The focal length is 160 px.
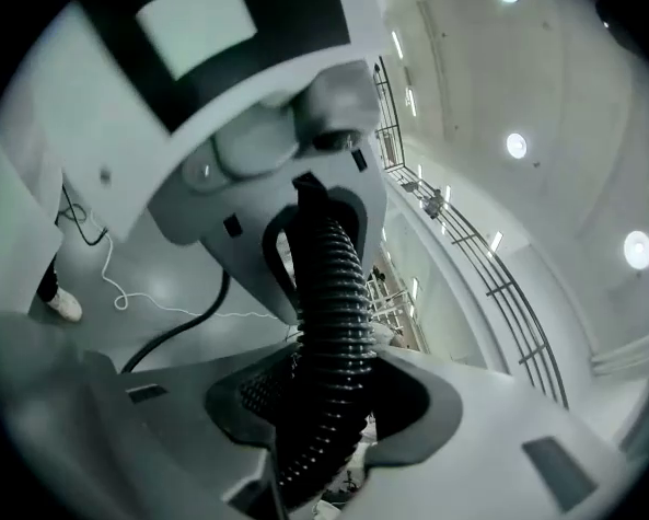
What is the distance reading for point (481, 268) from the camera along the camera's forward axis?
2.473m

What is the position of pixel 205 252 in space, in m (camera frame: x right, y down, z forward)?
(-0.970, -0.066, 1.191)

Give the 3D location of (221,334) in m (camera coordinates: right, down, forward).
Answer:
(-0.776, 0.550, 1.071)

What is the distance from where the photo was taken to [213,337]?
3.278 ft

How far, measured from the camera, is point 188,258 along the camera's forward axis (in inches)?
40.55

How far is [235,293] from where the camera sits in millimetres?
1363

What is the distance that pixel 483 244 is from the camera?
266.0 centimetres

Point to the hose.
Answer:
[334,298]

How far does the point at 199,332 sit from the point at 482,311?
11.437ft

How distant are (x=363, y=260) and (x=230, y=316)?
1.419 metres

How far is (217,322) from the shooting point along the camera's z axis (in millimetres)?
1076

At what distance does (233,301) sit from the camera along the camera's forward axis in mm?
1305

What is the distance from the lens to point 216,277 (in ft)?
4.007

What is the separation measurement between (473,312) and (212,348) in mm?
3339
